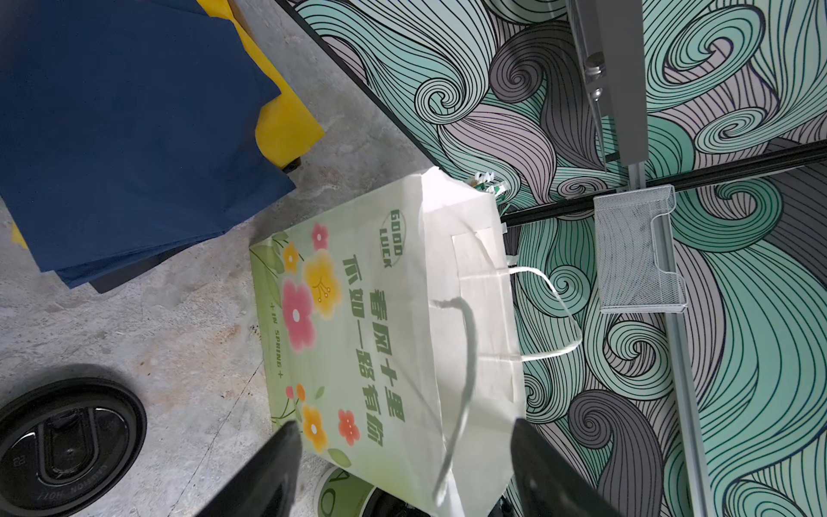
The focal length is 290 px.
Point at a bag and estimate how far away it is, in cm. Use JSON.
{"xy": [389, 327], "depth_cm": 18.8}
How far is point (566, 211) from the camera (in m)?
0.867
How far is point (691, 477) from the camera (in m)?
0.578
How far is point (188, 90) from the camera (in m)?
0.269
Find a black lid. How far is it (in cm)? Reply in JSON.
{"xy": [73, 429], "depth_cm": 20.9}
